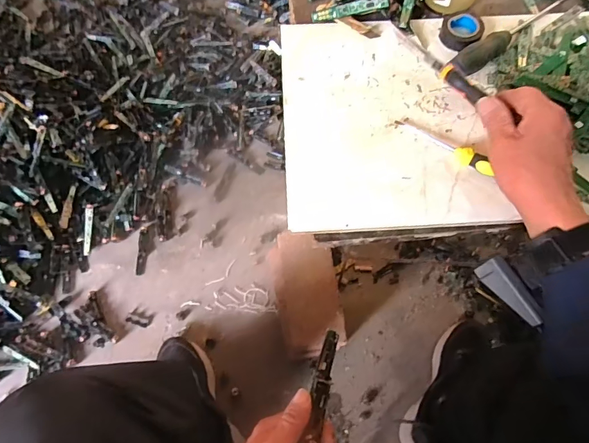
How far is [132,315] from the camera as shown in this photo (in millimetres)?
821

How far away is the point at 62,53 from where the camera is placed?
1.007 metres

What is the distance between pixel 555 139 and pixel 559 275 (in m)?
0.112

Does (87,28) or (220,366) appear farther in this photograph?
(87,28)

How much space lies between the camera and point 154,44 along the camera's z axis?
1046 mm

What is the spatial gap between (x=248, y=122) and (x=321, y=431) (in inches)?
29.57

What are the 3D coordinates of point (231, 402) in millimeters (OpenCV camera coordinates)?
(-114, 327, 755)

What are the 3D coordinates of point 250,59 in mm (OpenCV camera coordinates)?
(-107, -397, 1012)

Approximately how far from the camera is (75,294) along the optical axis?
84.8 cm

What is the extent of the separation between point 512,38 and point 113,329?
2.671 feet

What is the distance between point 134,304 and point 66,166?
320 mm

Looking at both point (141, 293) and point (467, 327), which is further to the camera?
point (141, 293)

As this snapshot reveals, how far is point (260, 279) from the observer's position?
0.843 meters

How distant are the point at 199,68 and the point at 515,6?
71.9cm

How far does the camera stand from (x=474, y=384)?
563 mm

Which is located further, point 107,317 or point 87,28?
point 87,28

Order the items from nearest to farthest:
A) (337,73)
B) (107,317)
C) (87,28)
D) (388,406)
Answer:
(337,73) → (388,406) → (107,317) → (87,28)

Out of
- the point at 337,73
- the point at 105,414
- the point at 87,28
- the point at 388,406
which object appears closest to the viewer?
the point at 105,414

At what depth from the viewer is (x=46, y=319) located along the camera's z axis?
2.661 ft

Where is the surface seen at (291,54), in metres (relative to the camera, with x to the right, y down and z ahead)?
(-0.003, -0.202, 0.497)

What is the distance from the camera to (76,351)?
0.790 meters

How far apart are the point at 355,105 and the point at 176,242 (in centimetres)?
54.7

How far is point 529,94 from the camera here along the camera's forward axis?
0.355 metres
